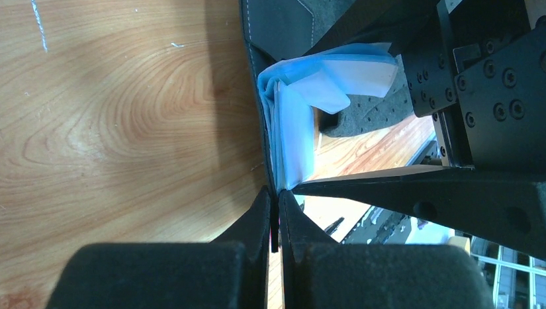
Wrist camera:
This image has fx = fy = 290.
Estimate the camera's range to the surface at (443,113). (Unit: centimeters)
Looks like 14.2cm.

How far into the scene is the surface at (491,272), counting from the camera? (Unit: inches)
Close to 160.6in.

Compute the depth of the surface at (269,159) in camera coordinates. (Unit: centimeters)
Roughly 13.5cm.

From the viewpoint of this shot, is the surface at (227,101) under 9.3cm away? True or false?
False

